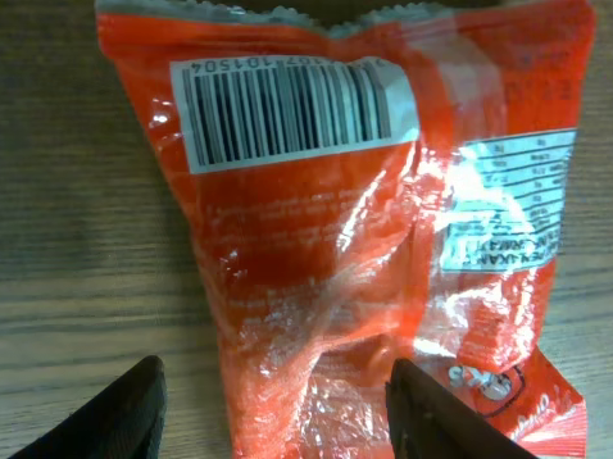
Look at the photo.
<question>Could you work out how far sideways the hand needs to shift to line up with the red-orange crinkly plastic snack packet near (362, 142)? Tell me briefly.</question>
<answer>1.7cm to the right, approximately.</answer>
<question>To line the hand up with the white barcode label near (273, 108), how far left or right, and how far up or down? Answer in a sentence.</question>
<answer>Move 0.0cm to the right and 5.9cm up.</answer>
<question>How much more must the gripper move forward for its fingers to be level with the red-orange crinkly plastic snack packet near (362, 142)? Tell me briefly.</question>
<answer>Approx. 0.6cm.</answer>
